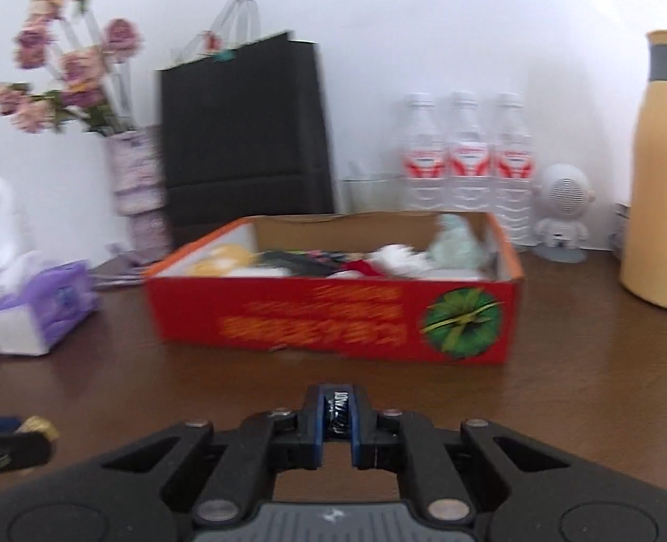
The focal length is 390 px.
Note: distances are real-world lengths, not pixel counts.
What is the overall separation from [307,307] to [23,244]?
0.481 metres

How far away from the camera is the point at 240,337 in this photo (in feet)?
1.102

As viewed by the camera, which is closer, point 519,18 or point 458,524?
point 458,524

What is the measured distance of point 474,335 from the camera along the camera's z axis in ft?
0.897

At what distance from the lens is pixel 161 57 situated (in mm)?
624

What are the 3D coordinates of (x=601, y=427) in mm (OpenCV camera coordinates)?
(176, 98, 197)

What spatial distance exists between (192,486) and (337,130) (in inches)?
23.15

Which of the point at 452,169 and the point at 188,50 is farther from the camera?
the point at 188,50

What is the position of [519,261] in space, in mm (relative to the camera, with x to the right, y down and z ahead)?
(250, -16, 487)

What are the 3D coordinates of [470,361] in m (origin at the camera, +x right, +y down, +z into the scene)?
(0.105, 0.068, 0.282)

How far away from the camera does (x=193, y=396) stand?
280mm

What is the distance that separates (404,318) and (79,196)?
0.878 meters

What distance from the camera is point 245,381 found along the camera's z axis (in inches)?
11.63

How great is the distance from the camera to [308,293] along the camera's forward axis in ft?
0.977

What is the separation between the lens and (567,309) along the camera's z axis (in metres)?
0.347

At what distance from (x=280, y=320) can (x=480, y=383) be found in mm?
164

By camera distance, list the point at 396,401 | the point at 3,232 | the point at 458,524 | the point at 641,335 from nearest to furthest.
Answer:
1. the point at 458,524
2. the point at 396,401
3. the point at 641,335
4. the point at 3,232

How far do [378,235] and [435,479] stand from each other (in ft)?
1.462

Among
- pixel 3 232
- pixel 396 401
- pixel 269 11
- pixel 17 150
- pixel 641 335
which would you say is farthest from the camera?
pixel 17 150

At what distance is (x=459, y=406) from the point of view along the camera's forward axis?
9.53 inches

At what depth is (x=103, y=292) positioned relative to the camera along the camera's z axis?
53.4 cm

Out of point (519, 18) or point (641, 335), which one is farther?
point (519, 18)

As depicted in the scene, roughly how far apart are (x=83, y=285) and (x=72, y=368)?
0.151 m
